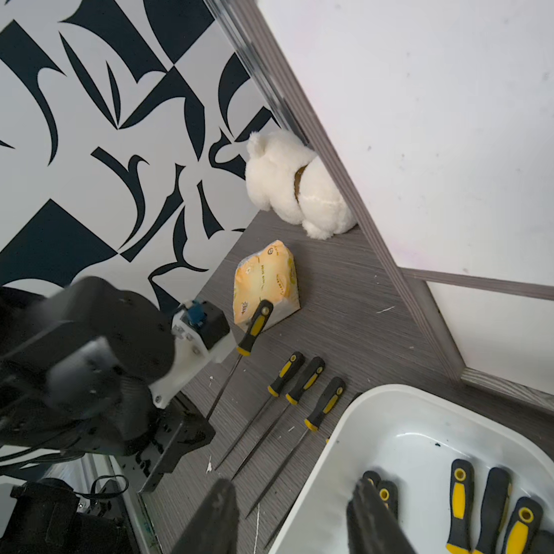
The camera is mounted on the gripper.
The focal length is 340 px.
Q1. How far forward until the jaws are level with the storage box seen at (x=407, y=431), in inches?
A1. 6.4

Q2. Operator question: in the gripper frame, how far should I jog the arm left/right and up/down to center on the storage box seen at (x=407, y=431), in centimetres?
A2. 9.8 to the right, 14.6 down

